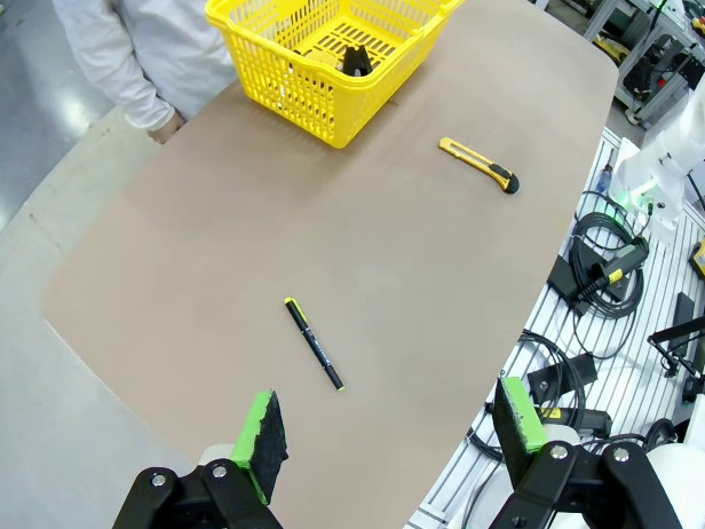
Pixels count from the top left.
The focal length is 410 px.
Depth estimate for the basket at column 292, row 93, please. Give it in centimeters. 52.9 centimeters
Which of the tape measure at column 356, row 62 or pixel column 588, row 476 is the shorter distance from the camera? pixel column 588, row 476
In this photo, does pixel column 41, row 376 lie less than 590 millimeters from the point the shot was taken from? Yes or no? no
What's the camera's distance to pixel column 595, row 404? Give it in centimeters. 68.3 centimeters
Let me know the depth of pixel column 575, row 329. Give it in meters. 0.726 meters
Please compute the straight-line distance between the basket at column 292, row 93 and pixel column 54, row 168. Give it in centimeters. 171.0 centimeters
